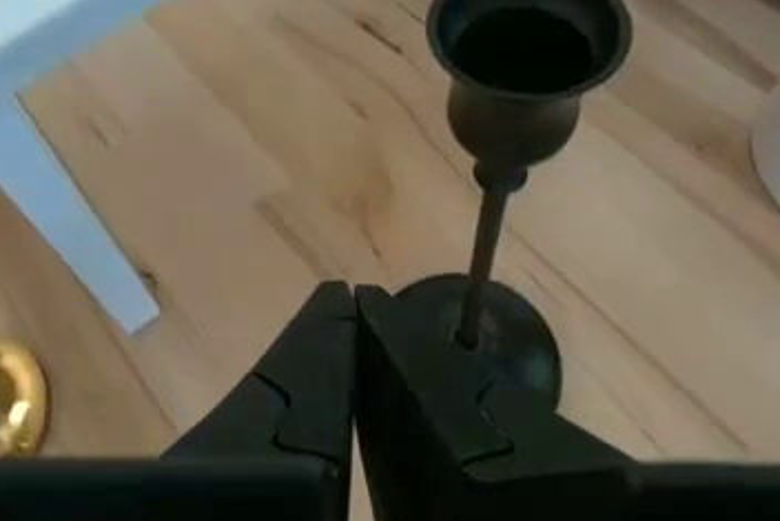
Looking at this shot, are the fingertips on the right side of the black candle stick holder @ (528, 21)? (Y/N) Answer: N.
With a forward move of 0.08 m, do the fingertips end up short of where they'd be level with the black candle stick holder @ (528, 21)? (Y/N) Answer: N.
To reach the black candle stick holder @ (528, 21), does the gripper need to move down or up in the image? Answer: Up.
